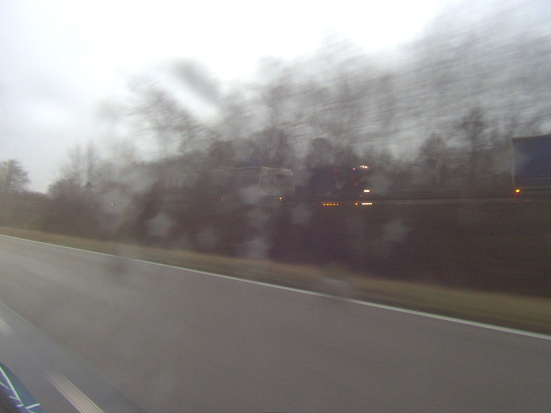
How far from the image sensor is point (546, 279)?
7719 mm

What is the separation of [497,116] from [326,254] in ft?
19.8

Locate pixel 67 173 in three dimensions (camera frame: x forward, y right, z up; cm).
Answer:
(2731, -1648, 250)

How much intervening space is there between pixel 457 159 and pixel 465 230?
7.20 ft

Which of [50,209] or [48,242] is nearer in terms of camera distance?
[48,242]

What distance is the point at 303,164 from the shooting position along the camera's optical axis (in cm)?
1325

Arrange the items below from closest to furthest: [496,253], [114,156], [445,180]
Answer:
[496,253] → [445,180] → [114,156]

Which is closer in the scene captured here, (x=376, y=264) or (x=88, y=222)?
(x=376, y=264)

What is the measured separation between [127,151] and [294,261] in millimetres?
26869

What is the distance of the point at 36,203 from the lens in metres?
38.0

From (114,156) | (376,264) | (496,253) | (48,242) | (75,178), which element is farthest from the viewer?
(114,156)

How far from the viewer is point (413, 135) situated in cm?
1184

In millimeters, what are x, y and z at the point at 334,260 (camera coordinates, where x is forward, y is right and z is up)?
(10807, 1853, -1650)

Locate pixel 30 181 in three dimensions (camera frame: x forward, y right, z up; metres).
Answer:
(66.51, -47.19, 4.65)

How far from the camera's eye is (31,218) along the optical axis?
3520 centimetres

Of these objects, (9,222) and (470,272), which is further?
(9,222)

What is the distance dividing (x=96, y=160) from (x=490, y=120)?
29.0 m

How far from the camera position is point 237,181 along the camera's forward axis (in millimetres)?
15692

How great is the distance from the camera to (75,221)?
89.1 feet

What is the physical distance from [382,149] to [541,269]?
521 cm

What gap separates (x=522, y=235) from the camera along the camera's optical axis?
7621mm

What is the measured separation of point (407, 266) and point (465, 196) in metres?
2.35

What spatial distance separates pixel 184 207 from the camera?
17.0 m
